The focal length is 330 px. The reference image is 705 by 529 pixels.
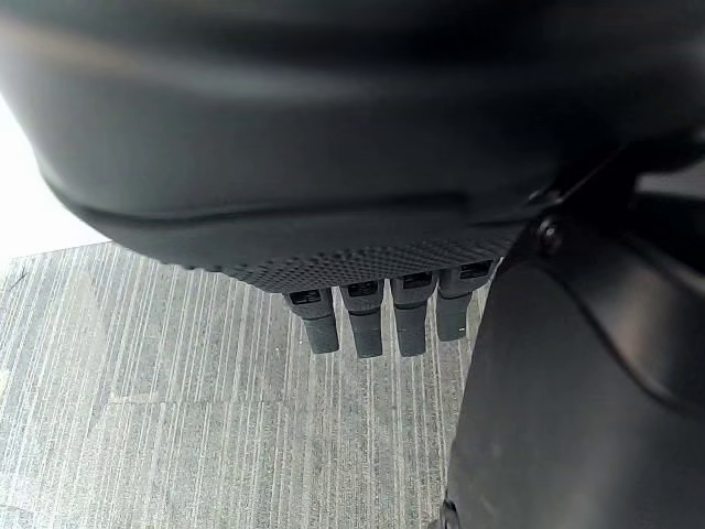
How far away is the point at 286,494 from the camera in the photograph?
56.4cm

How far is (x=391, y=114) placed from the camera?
0.047m

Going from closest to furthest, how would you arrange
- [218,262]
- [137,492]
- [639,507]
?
1. [639,507]
2. [218,262]
3. [137,492]

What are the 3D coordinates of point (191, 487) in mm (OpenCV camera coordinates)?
(-323, 382, 610)

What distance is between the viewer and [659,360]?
0.136 feet

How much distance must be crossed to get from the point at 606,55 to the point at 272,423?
2.134 ft

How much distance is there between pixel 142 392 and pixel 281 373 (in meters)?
0.313

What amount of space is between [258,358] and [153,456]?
0.934ft

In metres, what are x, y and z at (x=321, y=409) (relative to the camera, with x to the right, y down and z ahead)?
(-0.082, 0.226, 0.576)

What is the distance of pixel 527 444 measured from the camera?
0.200 feet

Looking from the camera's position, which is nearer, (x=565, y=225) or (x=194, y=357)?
(x=565, y=225)

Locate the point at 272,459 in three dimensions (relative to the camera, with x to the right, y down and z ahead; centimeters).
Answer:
(-16.6, 31.3, 58.0)

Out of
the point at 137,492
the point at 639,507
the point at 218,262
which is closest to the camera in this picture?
the point at 639,507

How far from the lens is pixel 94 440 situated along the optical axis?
68.6 centimetres

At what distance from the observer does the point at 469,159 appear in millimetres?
52

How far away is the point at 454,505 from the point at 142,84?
0.399ft

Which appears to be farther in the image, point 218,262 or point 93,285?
point 93,285

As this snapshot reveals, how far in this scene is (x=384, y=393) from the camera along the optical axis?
1.835 feet

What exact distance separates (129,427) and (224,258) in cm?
81.0

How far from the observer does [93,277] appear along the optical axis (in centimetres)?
76.2

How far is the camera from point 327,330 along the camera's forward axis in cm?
15.0

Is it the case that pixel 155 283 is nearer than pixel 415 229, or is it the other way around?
pixel 415 229
